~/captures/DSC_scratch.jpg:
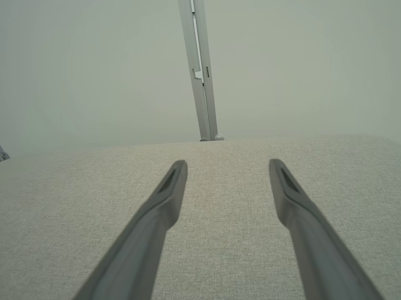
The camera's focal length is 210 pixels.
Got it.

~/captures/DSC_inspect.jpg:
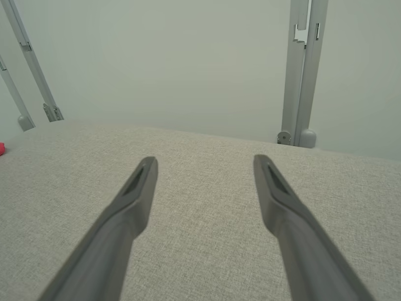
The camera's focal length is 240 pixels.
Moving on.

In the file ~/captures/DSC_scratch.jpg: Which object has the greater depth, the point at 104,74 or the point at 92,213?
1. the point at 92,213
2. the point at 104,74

2

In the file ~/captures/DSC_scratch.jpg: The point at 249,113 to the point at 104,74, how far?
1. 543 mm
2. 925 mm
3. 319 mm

1

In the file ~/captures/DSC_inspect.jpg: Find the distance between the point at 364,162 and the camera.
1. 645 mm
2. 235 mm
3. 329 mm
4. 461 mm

3

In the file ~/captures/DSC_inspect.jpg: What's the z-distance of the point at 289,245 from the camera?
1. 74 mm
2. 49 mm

1

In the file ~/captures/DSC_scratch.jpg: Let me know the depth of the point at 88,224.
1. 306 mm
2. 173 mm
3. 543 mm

1

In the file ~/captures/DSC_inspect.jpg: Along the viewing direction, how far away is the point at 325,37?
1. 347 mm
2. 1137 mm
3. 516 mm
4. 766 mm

3

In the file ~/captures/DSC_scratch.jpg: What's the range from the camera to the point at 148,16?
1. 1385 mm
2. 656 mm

2

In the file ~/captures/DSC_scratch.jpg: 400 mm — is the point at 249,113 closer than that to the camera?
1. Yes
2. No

2

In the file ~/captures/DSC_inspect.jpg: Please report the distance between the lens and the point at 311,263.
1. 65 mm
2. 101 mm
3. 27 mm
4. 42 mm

1

